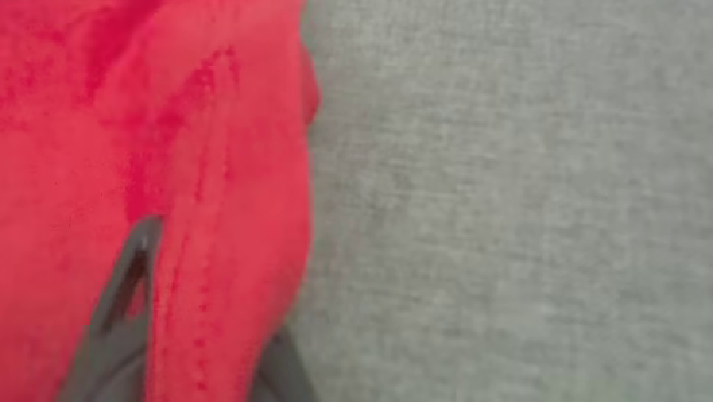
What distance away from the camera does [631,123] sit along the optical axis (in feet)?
0.43

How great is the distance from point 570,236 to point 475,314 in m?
0.02

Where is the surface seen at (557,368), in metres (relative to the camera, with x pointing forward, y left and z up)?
(0.104, -0.028, -0.024)

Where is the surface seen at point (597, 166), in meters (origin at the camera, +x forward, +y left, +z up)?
(0.127, -0.040, 0.006)

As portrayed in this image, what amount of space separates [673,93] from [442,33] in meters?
0.04

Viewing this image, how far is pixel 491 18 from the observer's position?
5.98 inches

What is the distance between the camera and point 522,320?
0.11 metres

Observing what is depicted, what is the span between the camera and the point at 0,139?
110 mm

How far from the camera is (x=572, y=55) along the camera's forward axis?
5.67 inches

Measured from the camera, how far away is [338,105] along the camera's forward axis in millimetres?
134

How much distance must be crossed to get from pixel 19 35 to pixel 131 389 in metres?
0.08

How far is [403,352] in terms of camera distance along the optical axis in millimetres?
104

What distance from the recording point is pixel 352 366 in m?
0.10

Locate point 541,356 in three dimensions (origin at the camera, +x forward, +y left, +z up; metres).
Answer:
(0.105, -0.026, -0.022)

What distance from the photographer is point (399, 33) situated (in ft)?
0.49

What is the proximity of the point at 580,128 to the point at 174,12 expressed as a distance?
0.254 feet

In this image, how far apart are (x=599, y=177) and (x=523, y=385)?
0.04 metres
